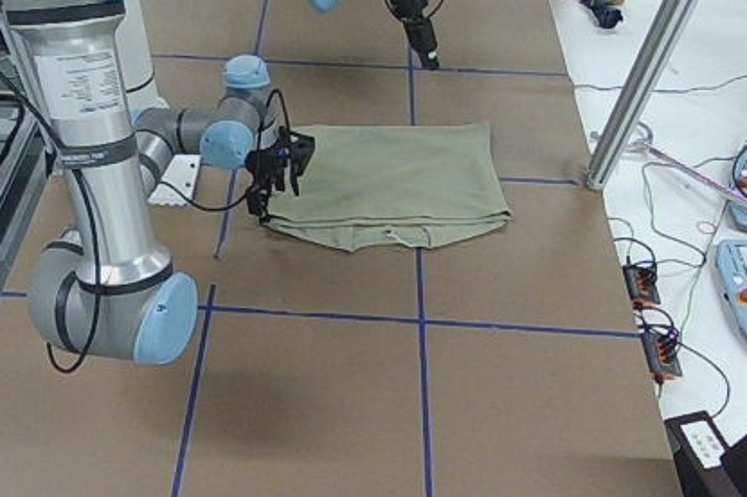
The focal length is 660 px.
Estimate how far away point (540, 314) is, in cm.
124.5
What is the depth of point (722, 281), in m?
1.403
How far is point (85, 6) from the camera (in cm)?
62.7
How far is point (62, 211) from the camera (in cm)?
138.9
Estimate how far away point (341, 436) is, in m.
1.101
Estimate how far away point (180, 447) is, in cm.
108.8
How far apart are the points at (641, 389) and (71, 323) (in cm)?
94.3
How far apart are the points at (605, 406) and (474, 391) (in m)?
0.223
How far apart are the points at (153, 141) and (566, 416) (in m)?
0.816
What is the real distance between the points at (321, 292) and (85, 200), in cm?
61.3
